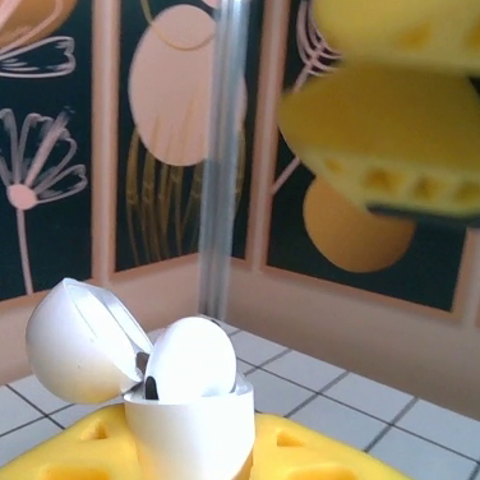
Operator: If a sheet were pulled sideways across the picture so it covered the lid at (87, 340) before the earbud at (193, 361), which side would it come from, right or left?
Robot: left
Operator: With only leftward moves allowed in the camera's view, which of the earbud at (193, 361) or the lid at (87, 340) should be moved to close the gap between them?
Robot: the earbud
